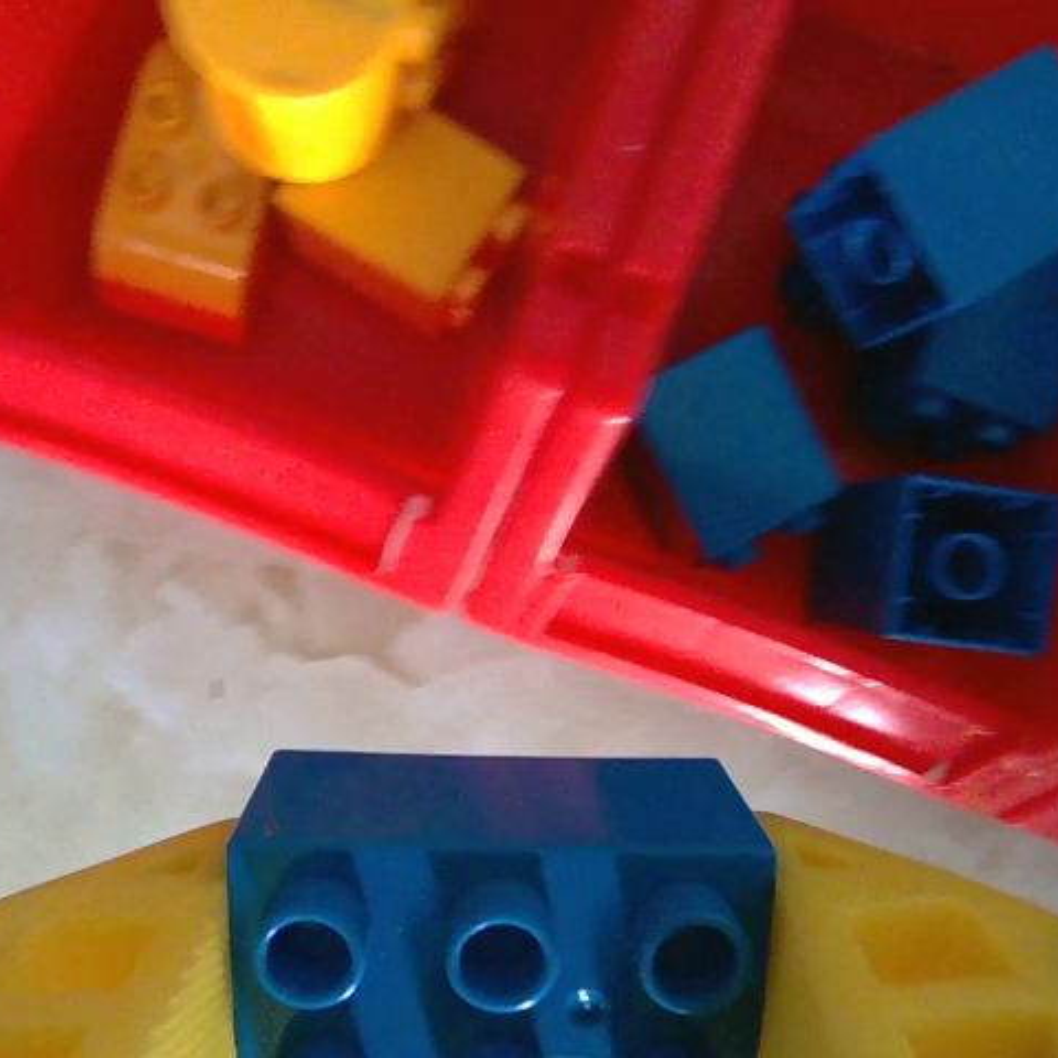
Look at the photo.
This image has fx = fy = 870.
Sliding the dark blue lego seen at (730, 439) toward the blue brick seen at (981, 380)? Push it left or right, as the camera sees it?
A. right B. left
A
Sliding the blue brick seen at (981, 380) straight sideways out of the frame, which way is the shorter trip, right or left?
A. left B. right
B
